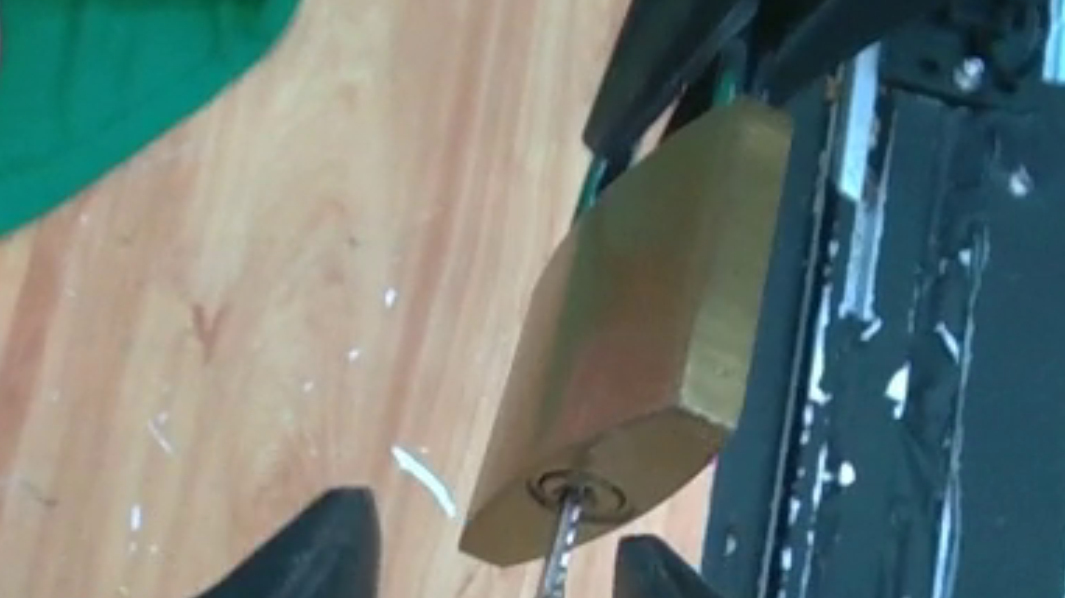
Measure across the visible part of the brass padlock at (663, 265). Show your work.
True span ≈ 6.0 cm
Edges: (580, 537), (711, 112)
Apparent span = √((711 - 580)² + (537 - 112)²) = 445 px
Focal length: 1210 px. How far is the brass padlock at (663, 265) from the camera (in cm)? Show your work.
Distance = focal length × true span / apparent span = 1210 × 6.0 / 445 = 16.3 cm
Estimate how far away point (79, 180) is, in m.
0.457
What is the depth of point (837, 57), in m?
0.176
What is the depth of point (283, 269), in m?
0.464
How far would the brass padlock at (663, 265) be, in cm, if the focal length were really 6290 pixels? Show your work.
Distance = focal length × true span / apparent span = 6290 × 6.0 / 445 = 84.8 cm
